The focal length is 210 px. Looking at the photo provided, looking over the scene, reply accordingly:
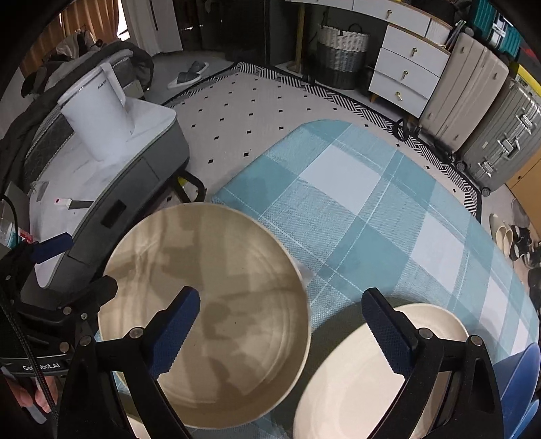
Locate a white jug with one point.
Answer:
[98,115]

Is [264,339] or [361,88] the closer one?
[264,339]

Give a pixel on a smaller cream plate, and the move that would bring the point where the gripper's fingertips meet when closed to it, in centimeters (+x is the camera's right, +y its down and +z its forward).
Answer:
(355, 382), offset (6.5, 9.1, 0.8)

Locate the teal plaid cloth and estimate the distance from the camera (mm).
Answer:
[355, 203], 202 mm

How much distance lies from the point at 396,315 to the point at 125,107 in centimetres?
80.9

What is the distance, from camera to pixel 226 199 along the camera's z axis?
0.659ft

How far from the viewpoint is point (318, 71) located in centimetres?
100.6

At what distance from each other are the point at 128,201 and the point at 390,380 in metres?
0.579

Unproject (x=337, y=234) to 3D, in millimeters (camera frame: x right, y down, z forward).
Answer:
(54, 0, 188)

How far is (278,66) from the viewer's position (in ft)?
3.778

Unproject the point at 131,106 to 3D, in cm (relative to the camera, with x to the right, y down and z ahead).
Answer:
(-47.2, -40.7, 44.1)

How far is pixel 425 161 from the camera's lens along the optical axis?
82.6 centimetres

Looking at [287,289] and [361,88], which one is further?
[361,88]

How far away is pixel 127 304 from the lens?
0.152m

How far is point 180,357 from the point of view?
0.467ft

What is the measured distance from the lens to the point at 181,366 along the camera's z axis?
0.139 m

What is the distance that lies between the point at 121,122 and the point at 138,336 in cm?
52.3

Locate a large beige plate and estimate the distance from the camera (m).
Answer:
(210, 297), 0.163 m

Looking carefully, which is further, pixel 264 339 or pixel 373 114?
pixel 373 114

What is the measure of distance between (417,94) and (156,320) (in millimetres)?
1282

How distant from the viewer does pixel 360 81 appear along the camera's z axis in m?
0.977
